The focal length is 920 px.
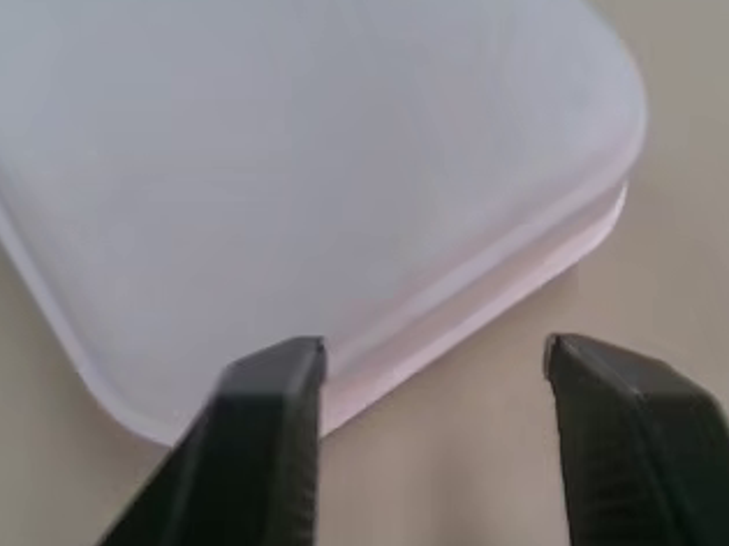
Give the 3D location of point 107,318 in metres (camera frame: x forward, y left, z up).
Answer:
(0.117, 0.033, -0.006)

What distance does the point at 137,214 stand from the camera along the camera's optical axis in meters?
0.12

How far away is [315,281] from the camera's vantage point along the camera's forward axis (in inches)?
4.56

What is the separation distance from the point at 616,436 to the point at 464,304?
5.0 centimetres

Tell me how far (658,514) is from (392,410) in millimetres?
69

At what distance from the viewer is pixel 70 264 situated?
0.396 feet

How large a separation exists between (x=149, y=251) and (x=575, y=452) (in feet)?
0.21

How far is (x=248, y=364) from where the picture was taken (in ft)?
0.29

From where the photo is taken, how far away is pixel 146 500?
0.07m

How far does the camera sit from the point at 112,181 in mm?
127

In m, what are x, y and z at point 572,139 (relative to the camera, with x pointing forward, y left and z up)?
(0.120, -0.027, 0.017)

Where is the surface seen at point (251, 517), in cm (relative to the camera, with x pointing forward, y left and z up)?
(6.3, 0.8, -1.7)

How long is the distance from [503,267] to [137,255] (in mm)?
48

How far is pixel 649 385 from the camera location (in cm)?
7.5

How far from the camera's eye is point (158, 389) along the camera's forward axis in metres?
0.11

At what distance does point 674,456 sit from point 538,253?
5.9cm

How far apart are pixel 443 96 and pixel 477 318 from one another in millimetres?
31

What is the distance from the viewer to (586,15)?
130mm
